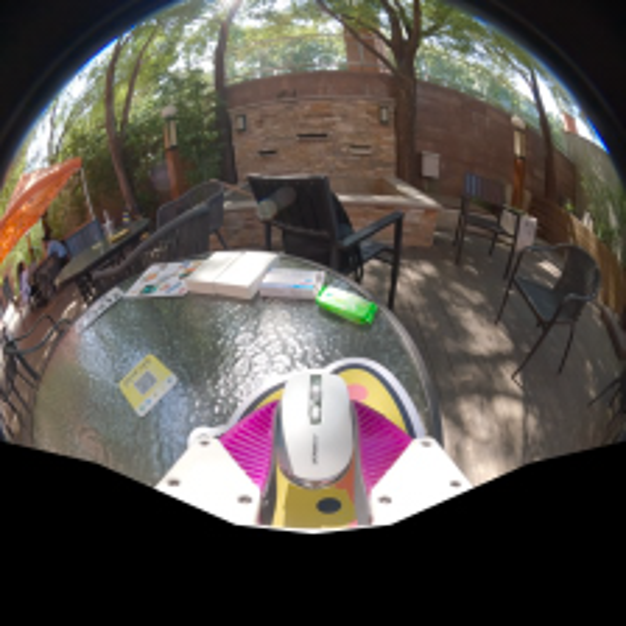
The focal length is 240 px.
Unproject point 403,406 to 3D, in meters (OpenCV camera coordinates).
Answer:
(0.098, 0.103, 0.240)

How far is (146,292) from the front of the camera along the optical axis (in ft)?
1.51

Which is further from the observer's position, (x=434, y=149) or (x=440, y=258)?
(x=434, y=149)

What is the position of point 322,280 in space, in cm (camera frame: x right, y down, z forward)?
(1.6, -5.5, 42.3)

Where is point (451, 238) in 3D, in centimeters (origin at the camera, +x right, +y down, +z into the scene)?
(160.8, -85.4, 243.3)

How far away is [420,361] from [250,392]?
213 mm

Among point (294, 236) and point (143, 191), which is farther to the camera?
point (143, 191)

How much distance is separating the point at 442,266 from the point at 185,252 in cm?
197.3

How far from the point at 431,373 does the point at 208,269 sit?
111.0 cm

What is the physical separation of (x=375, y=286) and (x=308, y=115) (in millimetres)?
3084

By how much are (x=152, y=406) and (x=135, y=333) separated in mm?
177

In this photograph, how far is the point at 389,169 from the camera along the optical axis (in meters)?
3.31

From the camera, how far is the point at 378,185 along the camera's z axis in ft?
11.04

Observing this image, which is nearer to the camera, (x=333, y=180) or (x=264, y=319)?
(x=264, y=319)

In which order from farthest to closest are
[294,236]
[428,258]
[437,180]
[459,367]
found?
[437,180], [428,258], [459,367], [294,236]

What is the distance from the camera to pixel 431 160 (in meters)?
3.16

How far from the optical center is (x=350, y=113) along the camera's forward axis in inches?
108.68

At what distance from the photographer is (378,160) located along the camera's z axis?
10.644 ft

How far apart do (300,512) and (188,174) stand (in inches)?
159.40

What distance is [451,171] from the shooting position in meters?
3.29

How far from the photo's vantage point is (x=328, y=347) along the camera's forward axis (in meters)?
0.32

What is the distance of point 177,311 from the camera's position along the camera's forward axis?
15.58 inches

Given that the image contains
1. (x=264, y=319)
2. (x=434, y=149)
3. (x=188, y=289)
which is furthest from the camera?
(x=434, y=149)
